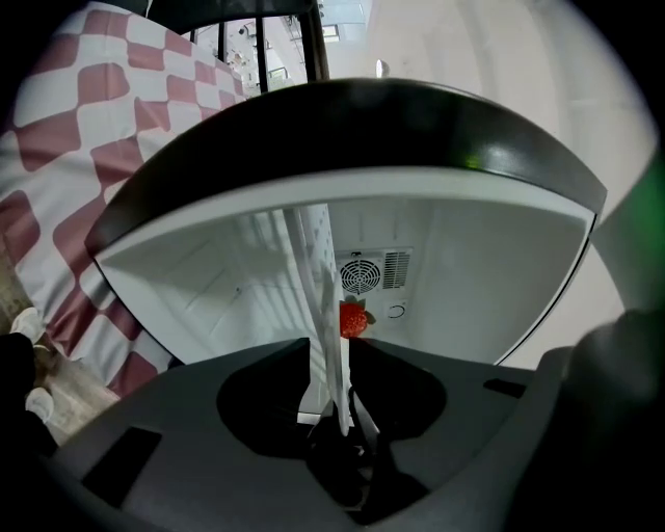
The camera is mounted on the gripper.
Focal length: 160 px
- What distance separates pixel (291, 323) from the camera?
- 39.4 cm
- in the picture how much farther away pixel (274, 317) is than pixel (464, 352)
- 21.5 cm
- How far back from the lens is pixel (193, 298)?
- 18.7 cm
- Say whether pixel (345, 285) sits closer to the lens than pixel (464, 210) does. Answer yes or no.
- no
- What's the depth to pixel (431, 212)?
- 23.1 cm
